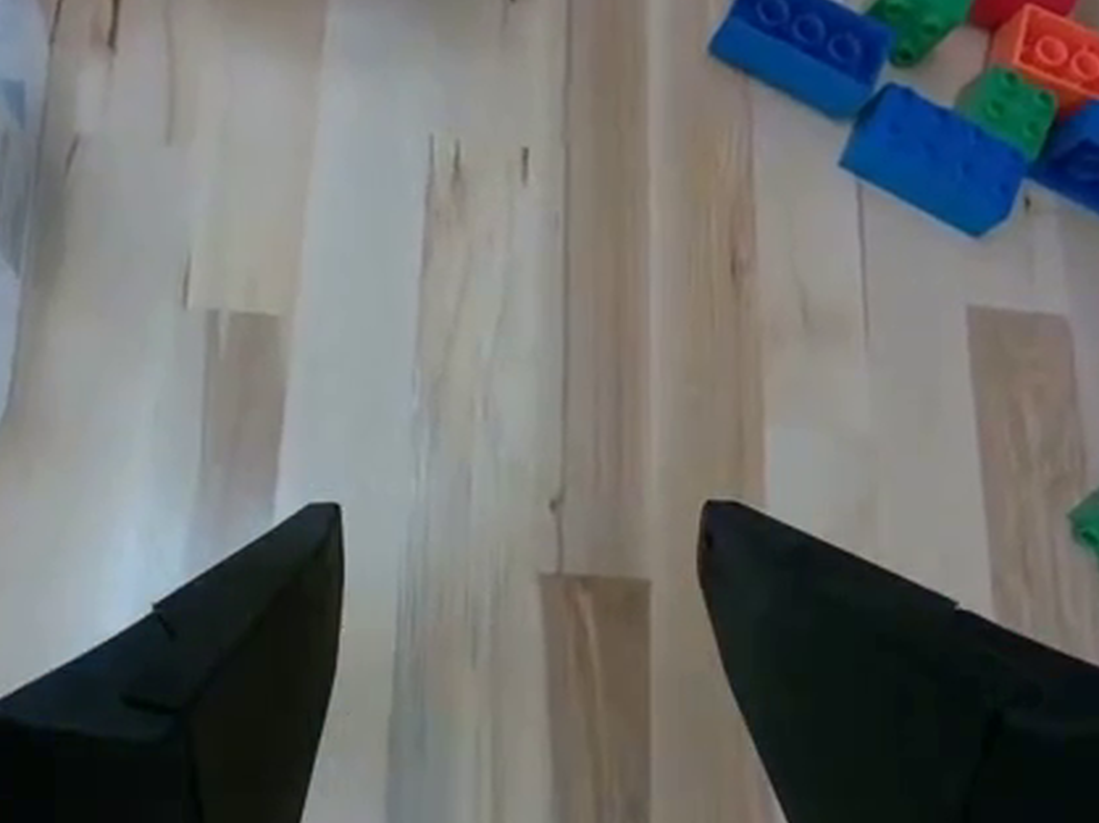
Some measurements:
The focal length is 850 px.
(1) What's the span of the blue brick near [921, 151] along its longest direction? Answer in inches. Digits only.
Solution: 2.6
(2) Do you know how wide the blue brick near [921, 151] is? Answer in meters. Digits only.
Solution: 0.037
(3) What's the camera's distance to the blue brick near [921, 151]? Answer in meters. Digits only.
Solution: 0.328
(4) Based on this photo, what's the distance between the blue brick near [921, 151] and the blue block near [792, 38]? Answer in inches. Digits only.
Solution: 2.6
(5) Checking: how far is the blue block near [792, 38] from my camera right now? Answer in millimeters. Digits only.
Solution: 335
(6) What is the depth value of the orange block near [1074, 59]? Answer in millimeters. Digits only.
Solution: 346
